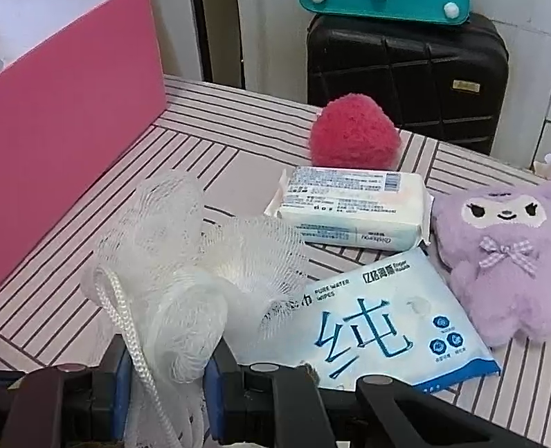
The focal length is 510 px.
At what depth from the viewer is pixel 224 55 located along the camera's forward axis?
1298mm

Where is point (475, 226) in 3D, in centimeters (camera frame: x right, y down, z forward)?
(10.6, 0.1, 25.8)

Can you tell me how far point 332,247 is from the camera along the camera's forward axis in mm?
289

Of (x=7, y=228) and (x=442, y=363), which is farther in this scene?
(x=7, y=228)

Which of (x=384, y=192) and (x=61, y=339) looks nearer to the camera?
(x=61, y=339)

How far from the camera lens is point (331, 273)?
0.28 m

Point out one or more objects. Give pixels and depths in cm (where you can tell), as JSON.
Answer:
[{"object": "white mesh bath pouf", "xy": [201, 278]}, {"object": "purple plush doll", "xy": [505, 257], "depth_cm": 23.7}, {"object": "black suitcase", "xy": [408, 77], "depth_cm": 81.1}, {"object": "white wrapped tissue pack", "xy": [353, 208], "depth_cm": 27.5}, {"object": "pink-red fuzzy ball", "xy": [354, 133], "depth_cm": 31.7}]

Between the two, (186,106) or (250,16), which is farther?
(250,16)

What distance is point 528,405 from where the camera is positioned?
0.22m

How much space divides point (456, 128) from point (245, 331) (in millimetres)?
805

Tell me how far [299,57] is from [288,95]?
0.11m

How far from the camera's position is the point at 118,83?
1.063ft

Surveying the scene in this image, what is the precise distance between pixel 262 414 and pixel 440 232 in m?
0.20

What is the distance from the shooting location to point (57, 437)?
6.7 cm

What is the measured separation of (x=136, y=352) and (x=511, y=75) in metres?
1.05

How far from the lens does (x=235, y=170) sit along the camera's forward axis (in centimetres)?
33.8

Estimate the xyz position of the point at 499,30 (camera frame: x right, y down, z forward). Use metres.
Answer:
(0.462, -0.374, 0.910)

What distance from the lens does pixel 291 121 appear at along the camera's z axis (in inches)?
14.89
